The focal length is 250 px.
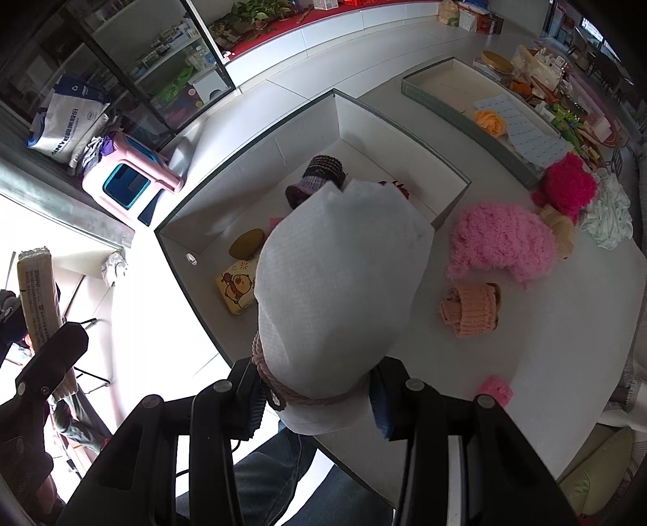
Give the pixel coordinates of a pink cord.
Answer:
(283,392)

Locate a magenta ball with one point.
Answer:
(566, 187)

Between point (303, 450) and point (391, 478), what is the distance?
330 millimetres

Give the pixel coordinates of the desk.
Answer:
(546, 364)

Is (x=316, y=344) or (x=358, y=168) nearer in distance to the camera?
(x=316, y=344)

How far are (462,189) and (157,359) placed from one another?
1.221 meters

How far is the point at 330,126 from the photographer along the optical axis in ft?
0.998

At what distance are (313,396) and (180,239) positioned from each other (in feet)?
0.921

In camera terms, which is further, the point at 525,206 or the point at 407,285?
the point at 525,206

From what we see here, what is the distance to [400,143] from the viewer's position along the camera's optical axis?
0.240 meters

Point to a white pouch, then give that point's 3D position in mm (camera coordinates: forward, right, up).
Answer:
(339, 279), at (57, 5, -1)

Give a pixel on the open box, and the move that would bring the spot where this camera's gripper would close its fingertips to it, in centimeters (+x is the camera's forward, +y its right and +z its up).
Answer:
[452,172], offset (7.5, 13.3, 13.9)

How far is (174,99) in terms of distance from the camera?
94.1 cm

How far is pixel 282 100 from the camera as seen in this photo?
110.0 centimetres

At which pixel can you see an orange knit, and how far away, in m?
(470,309), 0.217 m

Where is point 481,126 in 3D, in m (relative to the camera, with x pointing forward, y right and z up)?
(0.276, 0.261, 0.238)

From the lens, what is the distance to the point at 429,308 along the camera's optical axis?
0.269 meters

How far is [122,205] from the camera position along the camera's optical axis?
2.884ft

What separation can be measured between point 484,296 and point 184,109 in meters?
1.576

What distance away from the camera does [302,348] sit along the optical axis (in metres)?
0.064

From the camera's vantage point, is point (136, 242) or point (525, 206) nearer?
point (525, 206)

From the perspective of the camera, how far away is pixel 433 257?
0.923 feet

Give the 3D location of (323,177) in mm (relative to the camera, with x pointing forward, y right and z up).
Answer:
(273, 8, 114)
